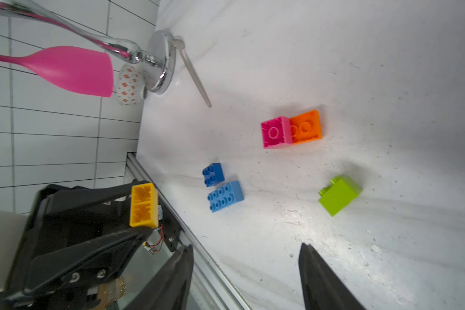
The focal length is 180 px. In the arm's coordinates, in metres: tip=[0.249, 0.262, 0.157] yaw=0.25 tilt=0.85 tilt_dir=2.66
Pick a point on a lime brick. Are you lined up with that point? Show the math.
Lime brick: at (339, 194)
Spot straight below the gripper: (326, 208)
Gap right in the image ~ 0.021 m
Gap up in the image ~ 0.021 m
Image right, in the arm's axes = (cos(yaw), sin(yaw)) = (cos(0.25), sin(0.25)) = (0.969, 0.247)
Image up, in the arm's axes = (-sin(yaw), cos(yaw)) = (-0.247, 0.969)
Move = gap right * image right + gap up * image up = 0.021 * (0.969, 0.247) + 0.021 * (-0.247, 0.969) = (0.015, 0.026) m
New position = tip + move = (0.249, 0.262) + (0.015, 0.026) = (0.264, 0.288) m
Distance to move = sqrt(0.015**2 + 0.026**2) = 0.030 m
Lined up (within 0.02 m)? 0.030 >= 0.02, so no
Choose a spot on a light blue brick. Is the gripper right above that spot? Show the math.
Light blue brick: at (225, 199)
Spot straight below the gripper: (326, 208)
Gap right in the image ~ -0.147 m
Gap up in the image ~ -0.005 m (measured parallel to the ground, though from here the point appears above the landing spot)
Image right, in the arm's axes = (cos(yaw), sin(yaw)) = (cos(0.25), sin(0.25)) = (0.969, 0.247)
Image up, in the arm's axes = (-sin(yaw), cos(yaw)) = (-0.247, 0.969)
Move = gap right * image right + gap up * image up = -0.147 * (0.969, 0.247) + (-0.005) * (-0.247, 0.969) = (-0.141, -0.041) m
New position = tip + move = (0.249, 0.262) + (-0.141, -0.041) = (0.108, 0.221) m
Distance to move = sqrt((-0.141)**2 + (-0.041)**2) = 0.147 m
Lined up (within 0.02 m)? 0.147 >= 0.02, so no
